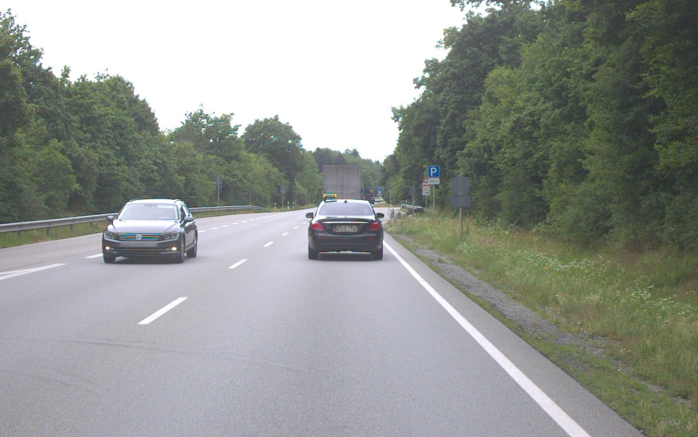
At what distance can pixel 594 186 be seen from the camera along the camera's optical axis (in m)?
38.1

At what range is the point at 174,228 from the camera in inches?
1183

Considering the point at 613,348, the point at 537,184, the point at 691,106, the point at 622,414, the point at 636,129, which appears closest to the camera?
the point at 622,414

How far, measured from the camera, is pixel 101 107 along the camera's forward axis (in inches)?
3115

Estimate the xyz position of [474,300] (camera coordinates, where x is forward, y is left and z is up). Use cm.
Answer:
(1896, -185, -120)

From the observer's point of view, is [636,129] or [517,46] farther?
[517,46]

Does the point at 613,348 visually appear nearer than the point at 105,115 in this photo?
Yes

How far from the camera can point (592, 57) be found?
4172 centimetres

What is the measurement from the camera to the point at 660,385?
1064cm

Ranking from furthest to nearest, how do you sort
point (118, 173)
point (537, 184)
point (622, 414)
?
point (118, 173)
point (537, 184)
point (622, 414)

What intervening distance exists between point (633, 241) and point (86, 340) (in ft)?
66.1

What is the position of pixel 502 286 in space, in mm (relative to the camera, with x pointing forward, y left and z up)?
(22800, -2728, -1201)

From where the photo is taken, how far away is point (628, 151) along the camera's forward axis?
1260 inches

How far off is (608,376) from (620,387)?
482 millimetres

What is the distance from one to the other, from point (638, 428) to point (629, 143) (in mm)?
26024

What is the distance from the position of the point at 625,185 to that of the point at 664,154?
2.19 metres

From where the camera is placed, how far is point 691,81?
2347 centimetres

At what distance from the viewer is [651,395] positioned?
1002 cm

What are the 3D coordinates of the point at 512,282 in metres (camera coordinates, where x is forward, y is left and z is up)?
(23.33, -2.96, -1.16)

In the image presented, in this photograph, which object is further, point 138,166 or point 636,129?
point 138,166

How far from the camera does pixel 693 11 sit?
20824mm

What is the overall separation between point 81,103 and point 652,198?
174ft

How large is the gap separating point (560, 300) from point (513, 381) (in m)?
8.55
